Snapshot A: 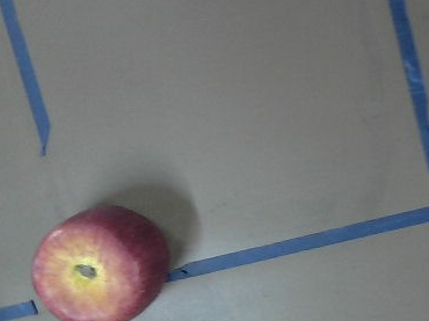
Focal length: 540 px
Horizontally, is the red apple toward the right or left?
Left.
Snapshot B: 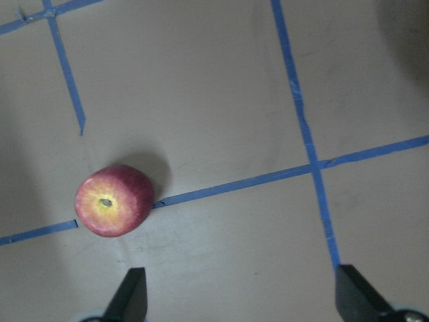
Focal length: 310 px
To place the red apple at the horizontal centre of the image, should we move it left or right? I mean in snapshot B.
Right.
